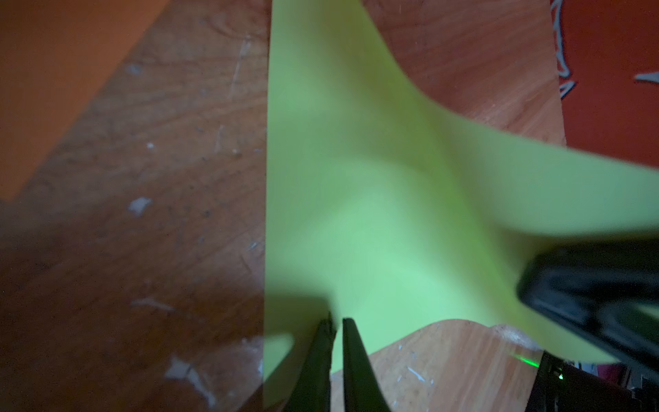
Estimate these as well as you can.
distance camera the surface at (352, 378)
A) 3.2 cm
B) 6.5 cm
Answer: B
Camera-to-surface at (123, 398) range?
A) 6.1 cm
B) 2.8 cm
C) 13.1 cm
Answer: A
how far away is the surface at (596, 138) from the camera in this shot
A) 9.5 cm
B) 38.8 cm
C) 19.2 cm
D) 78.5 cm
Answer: B
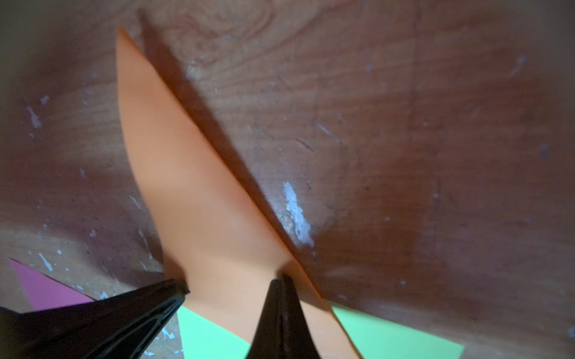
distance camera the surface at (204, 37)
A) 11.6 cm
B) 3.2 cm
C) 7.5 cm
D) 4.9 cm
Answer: C
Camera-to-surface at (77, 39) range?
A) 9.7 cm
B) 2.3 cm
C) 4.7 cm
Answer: A
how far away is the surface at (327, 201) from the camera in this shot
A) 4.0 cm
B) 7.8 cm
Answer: B
